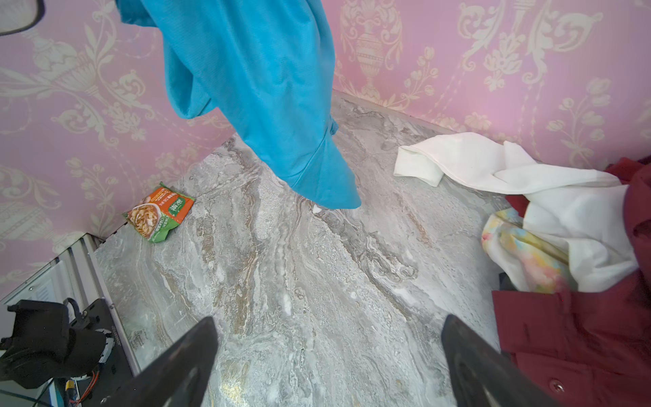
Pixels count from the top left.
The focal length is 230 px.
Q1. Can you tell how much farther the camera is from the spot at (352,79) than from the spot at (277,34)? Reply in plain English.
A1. The difference in camera distance, the spot at (352,79) minus the spot at (277,34), is 0.451 m.

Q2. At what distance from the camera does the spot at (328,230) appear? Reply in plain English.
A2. The spot at (328,230) is at a depth of 0.448 m.

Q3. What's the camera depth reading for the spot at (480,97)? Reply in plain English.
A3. As far as I can tell, the spot at (480,97) is 0.454 m from the camera.

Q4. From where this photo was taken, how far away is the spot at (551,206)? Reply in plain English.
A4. The distance between the lens and the spot at (551,206) is 0.328 m.

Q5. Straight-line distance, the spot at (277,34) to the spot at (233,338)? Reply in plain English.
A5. Measured in 3D, the distance from the spot at (277,34) to the spot at (233,338) is 0.408 m.

